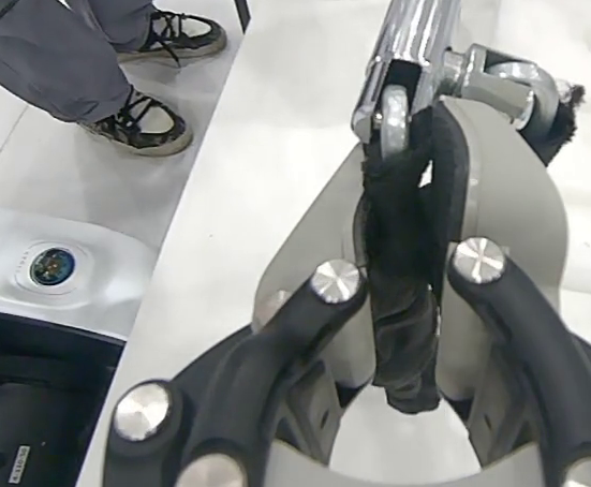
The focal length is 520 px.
Between the spot at pixel x=430, y=195 and the spot at pixel x=484, y=24, which is nearer the lens? spot at pixel x=430, y=195
How far back from the spot at pixel x=388, y=328 is the spot at pixel x=537, y=48 along the optical axis, in millimeters? Number only. 295
Estimate the distance between the camera and the spot at pixel x=481, y=175. In millimeters, please. Number only. 85
